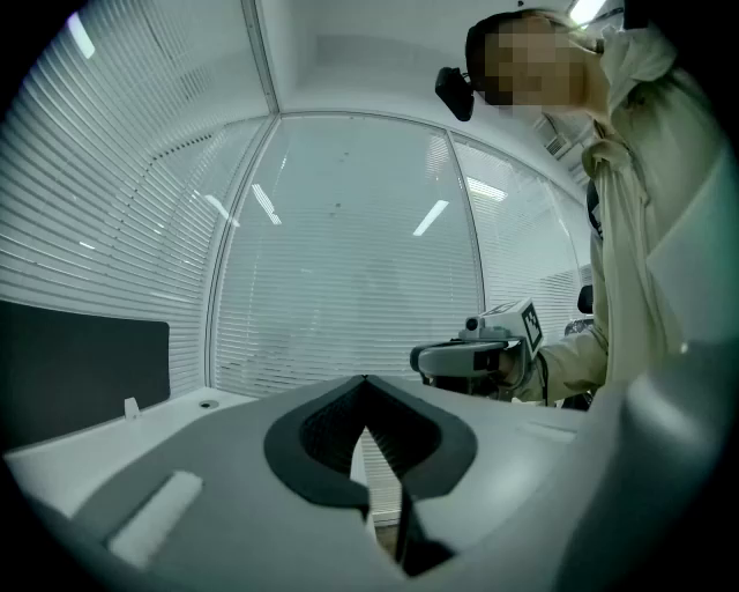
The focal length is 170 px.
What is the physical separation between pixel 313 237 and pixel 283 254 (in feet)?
0.499

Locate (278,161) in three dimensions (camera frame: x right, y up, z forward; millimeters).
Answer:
(-533, 782, 806)

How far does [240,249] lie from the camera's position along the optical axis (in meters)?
0.691

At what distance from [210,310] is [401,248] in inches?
34.71

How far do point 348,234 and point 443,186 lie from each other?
0.644 metres

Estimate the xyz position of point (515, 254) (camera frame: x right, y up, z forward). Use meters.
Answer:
(0.848, 0.231, 0.829)

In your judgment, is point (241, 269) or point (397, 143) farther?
point (397, 143)

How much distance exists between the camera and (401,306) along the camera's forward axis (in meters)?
0.709

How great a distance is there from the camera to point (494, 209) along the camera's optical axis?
880 millimetres

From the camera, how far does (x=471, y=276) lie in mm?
772

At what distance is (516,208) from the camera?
91.8 centimetres

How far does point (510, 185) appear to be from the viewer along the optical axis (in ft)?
3.181

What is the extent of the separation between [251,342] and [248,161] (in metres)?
1.004

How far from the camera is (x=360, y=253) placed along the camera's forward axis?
2.418 feet

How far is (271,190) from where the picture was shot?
76.3cm

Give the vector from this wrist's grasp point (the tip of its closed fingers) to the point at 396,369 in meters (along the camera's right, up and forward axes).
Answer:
(0.098, -0.245, 0.548)

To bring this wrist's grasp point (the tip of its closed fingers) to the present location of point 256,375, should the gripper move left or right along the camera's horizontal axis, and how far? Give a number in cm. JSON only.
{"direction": "left", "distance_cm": 46.8}

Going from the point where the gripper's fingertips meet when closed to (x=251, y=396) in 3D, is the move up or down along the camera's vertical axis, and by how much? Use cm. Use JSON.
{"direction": "down", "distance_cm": 36.6}

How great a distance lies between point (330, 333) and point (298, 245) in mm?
405

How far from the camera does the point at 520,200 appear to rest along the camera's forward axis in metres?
0.946

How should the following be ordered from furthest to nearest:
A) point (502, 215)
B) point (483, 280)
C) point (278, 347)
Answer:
point (502, 215) → point (483, 280) → point (278, 347)

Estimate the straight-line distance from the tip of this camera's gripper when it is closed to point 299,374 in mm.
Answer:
639

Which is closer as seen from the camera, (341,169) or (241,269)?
(241,269)

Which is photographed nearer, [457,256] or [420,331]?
[420,331]

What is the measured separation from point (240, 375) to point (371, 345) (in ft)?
1.856

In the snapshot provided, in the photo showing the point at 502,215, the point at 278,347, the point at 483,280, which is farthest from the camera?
the point at 502,215

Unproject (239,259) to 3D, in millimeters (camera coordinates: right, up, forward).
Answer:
(-595, 160, 682)
